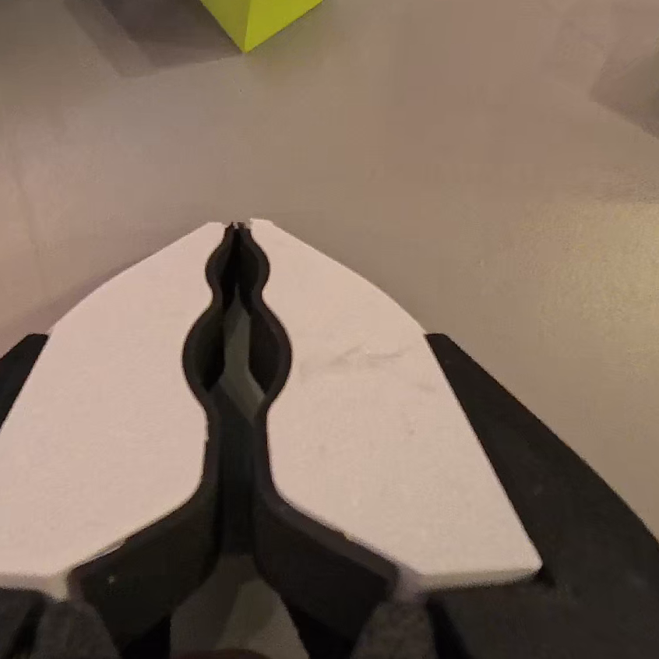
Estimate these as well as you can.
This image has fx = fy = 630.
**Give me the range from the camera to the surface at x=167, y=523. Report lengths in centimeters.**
Estimated at 6.7 cm.

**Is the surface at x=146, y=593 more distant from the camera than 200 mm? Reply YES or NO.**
NO.

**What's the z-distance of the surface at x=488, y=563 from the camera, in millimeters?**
Somewhere near 69 mm.

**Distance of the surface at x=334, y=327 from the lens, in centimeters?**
It's about 9.7 cm away.

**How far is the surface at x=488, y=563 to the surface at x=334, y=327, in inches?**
Around 1.6 in.

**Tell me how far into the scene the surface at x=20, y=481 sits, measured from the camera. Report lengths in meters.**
Its depth is about 0.069 m.

